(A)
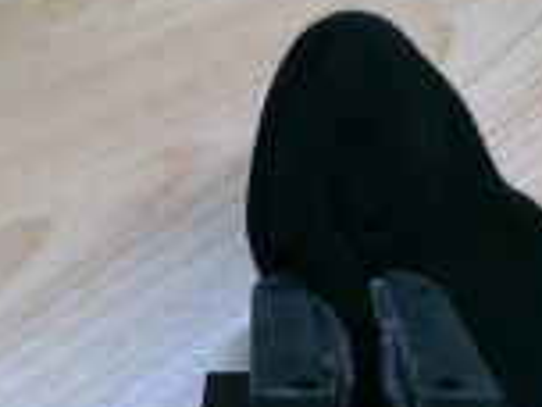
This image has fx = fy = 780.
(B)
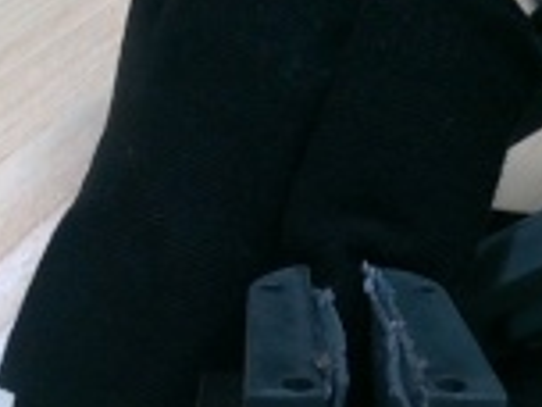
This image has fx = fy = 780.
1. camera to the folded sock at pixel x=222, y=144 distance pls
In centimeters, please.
9.9 cm
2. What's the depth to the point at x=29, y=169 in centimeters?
17.0 cm
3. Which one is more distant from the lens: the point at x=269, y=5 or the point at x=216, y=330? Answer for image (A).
the point at x=269, y=5
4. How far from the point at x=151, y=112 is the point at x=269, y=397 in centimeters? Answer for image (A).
11.5 cm
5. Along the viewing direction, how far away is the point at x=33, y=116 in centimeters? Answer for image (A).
17.5 cm
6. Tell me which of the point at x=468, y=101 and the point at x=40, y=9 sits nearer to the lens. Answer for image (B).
the point at x=468, y=101
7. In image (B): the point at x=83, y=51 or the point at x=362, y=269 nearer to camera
the point at x=362, y=269
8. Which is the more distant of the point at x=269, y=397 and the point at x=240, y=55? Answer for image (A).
the point at x=240, y=55
